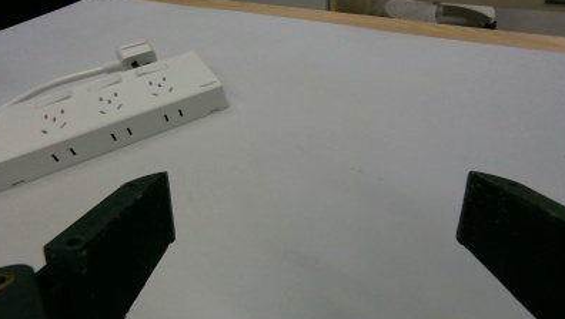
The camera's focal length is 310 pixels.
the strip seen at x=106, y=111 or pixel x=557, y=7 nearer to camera It's the strip seen at x=106, y=111.
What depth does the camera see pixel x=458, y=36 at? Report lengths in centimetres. Depth: 40.1cm.
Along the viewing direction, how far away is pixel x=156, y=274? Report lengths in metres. It's about 0.173m away.
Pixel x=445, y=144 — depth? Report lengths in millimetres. Roughly 231mm.
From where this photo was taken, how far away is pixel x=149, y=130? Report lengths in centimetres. That's 26.1cm.
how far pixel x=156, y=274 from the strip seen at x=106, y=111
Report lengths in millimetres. Around 151mm.
